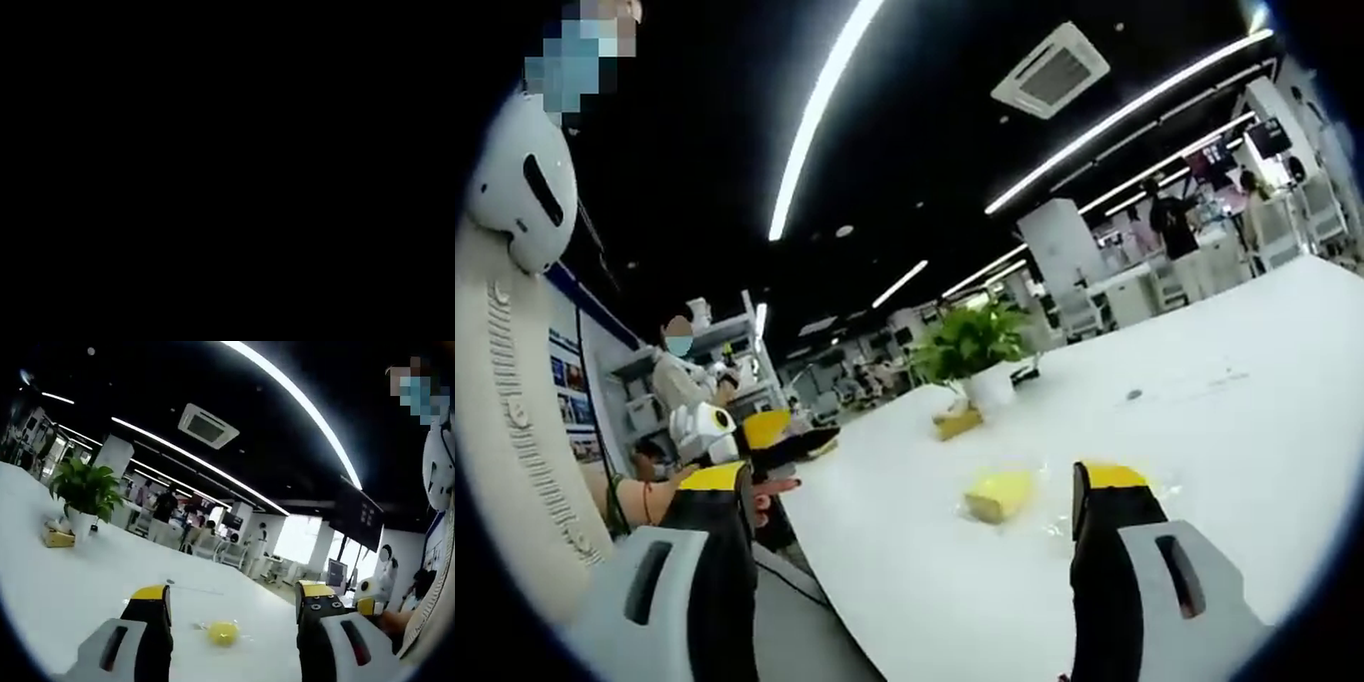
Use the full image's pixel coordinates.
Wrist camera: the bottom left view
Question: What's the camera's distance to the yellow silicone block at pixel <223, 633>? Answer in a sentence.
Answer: Its depth is about 0.30 meters.

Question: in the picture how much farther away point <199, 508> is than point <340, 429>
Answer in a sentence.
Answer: I'd say 2.33 meters.

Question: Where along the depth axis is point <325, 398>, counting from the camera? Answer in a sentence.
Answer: It's 1.11 meters away.

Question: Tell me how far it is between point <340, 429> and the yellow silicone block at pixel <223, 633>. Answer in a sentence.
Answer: I get 2.25 meters.

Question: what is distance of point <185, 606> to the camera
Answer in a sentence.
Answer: The camera is 0.44 meters from point <185, 606>.

